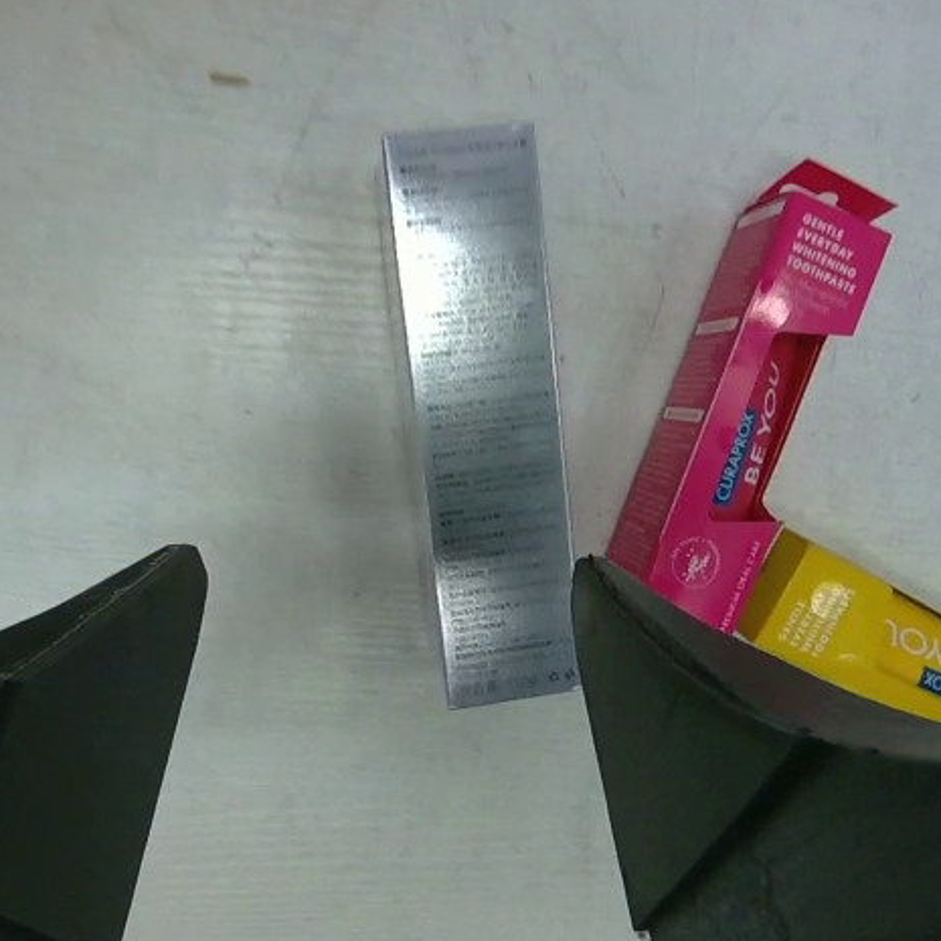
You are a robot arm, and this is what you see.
Query: What left-right shift would put the TCP in line with the yellow carton at column 822, row 614 (mm)? Just the number. Count right as positive.
Result: 139
Query: How far ahead of your fingertips is the magenta carton at column 804, row 253, counting only the way the gripper faces (mm)? Just the number.
Result: 125
Query: Would a 24 mm advance of the TCP along its approach vector fall short of the yellow carton at column 822, row 614? Reply YES or NO.
Result: YES
Query: The magenta carton at column 804, row 253 right of the gripper? Reply YES or NO.
Result: YES
